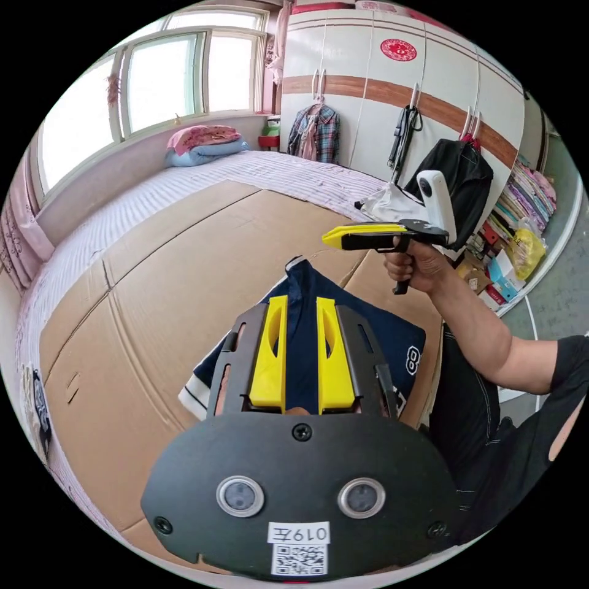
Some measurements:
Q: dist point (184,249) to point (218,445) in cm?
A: 54.5
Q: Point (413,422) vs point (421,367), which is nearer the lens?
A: point (413,422)
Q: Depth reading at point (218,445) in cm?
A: 4.0
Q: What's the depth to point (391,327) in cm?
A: 28.0
